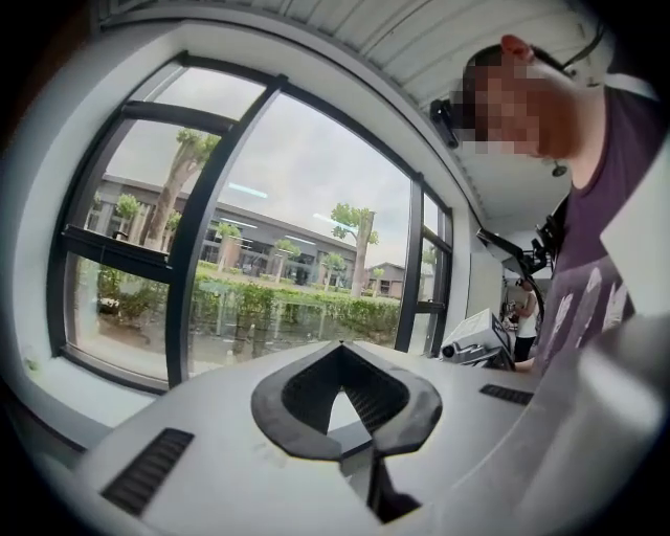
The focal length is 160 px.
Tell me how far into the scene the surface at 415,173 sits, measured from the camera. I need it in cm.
Maybe 153.9cm.
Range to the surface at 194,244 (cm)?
The depth is 50.4cm.
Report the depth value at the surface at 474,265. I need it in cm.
Somewhere near 159.9cm.
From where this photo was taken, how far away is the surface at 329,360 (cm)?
8.9cm from the camera.
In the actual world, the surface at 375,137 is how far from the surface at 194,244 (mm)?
approx 1636mm
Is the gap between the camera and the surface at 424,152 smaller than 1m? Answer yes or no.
no
